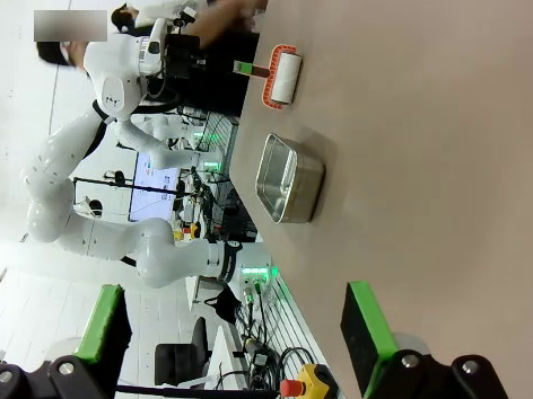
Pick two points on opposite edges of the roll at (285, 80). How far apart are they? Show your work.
True size ≈ 10.8 cm
Edges: (280, 103), (292, 53)
Size in pixels = sqrt((292 - 280)^2 + (103 - 53)^2) = 51 px
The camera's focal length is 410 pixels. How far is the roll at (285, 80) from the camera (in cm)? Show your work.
Distance from the camera = focal length * true size / size in pixels = 410 * 10.8 / 51 = 86.8 cm
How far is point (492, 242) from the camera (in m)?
0.308
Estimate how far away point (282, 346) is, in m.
1.044
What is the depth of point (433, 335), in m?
0.358
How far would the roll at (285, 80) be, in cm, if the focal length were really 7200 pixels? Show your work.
Distance from the camera = focal length * true size / size in pixels = 7200 * 10.8 / 51 = 1524.7 cm
